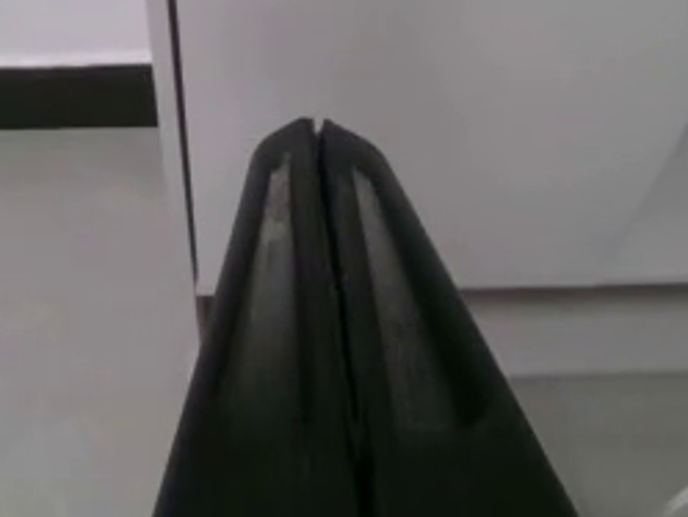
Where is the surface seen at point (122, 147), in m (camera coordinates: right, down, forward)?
(-0.179, -0.089, 0.710)

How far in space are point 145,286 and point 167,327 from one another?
1.46 inches

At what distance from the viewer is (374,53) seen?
1.196 feet

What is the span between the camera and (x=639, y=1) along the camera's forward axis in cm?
35.7

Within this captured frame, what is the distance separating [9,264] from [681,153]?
0.462 meters

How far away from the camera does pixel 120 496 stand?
1.872 feet

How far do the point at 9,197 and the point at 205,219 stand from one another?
11.75 inches

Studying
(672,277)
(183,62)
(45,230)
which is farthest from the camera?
(45,230)

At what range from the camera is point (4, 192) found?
0.677 meters

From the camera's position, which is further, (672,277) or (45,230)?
(45,230)

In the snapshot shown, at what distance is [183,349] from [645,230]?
12.05 inches

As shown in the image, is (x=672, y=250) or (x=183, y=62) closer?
(x=183, y=62)

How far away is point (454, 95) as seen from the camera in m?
0.389

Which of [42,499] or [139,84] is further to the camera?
[139,84]

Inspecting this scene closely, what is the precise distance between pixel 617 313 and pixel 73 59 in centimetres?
43.7

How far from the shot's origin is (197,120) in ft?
1.262

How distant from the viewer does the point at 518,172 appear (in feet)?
1.434

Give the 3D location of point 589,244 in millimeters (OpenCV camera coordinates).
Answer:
(126, -8, 491)

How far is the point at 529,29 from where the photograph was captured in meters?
0.362

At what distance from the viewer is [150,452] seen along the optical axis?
0.587 meters

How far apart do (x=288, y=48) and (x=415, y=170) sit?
99 millimetres

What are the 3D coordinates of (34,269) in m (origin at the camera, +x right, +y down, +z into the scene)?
(-0.228, 0.008, 0.646)

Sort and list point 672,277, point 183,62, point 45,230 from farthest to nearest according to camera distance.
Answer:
point 45,230
point 672,277
point 183,62
